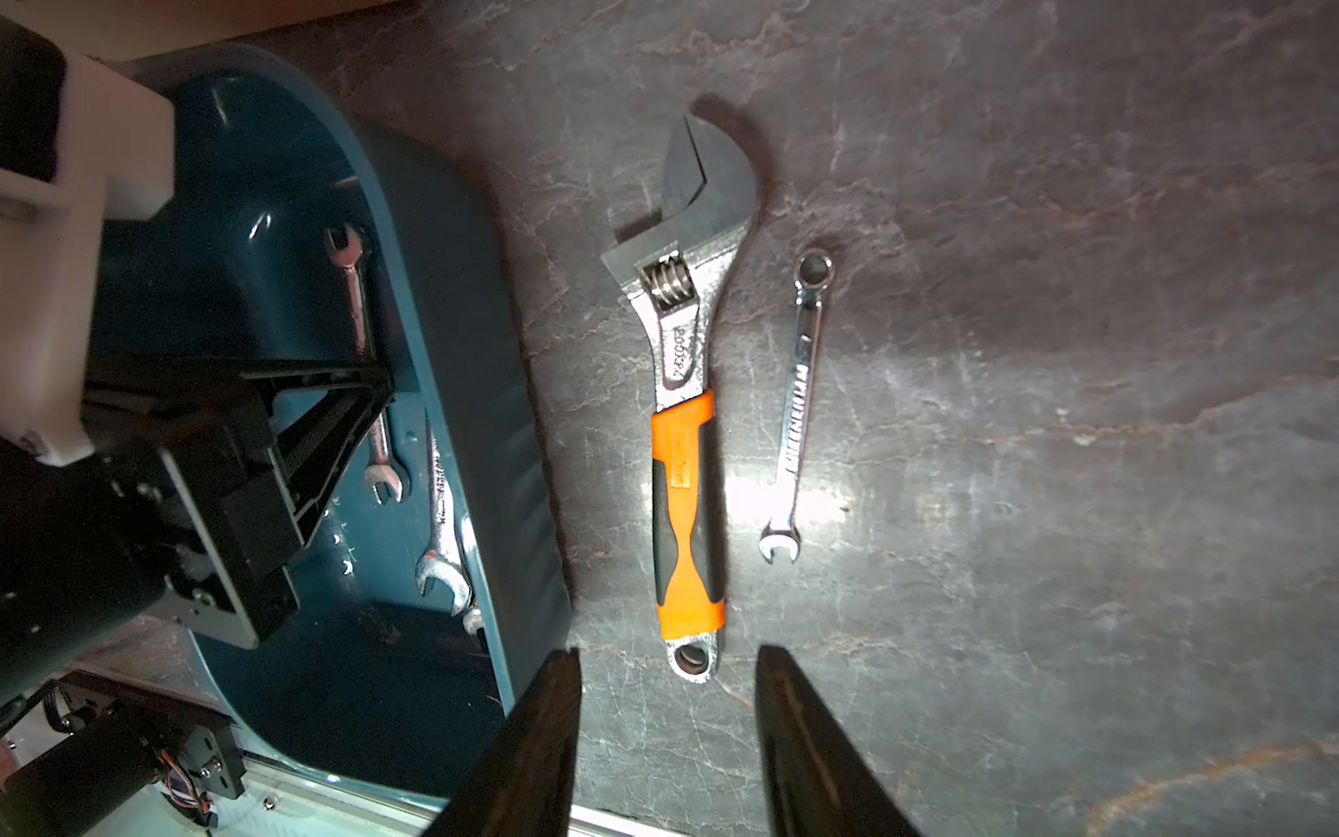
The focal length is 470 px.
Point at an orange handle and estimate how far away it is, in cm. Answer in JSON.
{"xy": [685, 486], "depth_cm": 17.6}
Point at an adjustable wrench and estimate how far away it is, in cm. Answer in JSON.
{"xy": [671, 266], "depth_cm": 15.8}
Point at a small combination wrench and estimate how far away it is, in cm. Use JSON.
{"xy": [439, 565], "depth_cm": 23.7}
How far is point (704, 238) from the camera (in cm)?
15.2
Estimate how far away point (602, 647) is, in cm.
22.9
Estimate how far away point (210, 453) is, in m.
0.12
